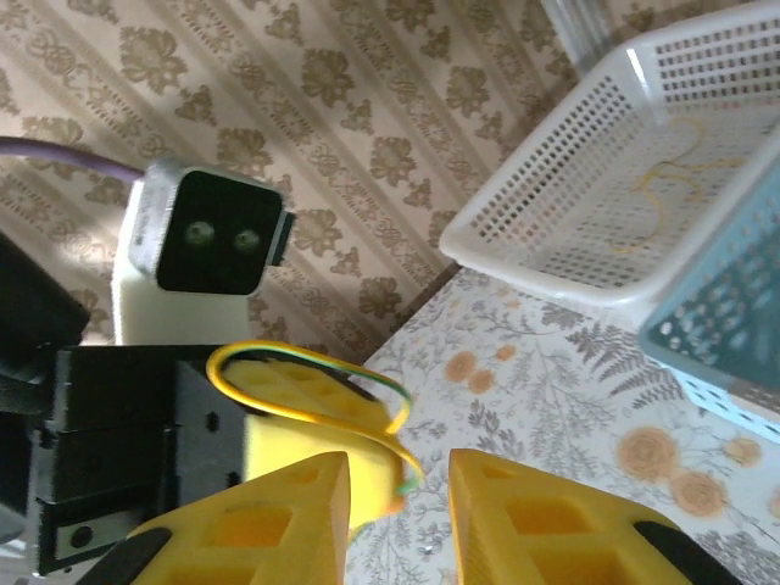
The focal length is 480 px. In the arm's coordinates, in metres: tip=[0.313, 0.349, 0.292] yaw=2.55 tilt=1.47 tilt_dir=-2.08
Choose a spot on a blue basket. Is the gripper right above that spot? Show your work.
Blue basket: pixel (713, 332)
Where the gripper would land: below the image
Error right in the image: about 0.108 m
Error up in the image: about 0.204 m
Image right, in the arm's axes = (cos(yaw), sin(yaw)) = (cos(2.55), sin(2.55)) = (-0.830, 0.558)
Image up, in the arm's axes = (-sin(yaw), cos(yaw)) = (-0.558, -0.830)
Move = error right * image right + error up * image up = 0.108 * (-0.830, 0.558) + 0.204 * (-0.558, -0.830) = (-0.203, -0.109) m
Target = tip + move = (0.313, 0.349) + (-0.203, -0.109) = (0.110, 0.240) m
Distance to move = sqrt((-0.203)^2 + (-0.109)^2) = 0.230 m
Lined up (within 0.02 m)? 0.230 >= 0.02, so no
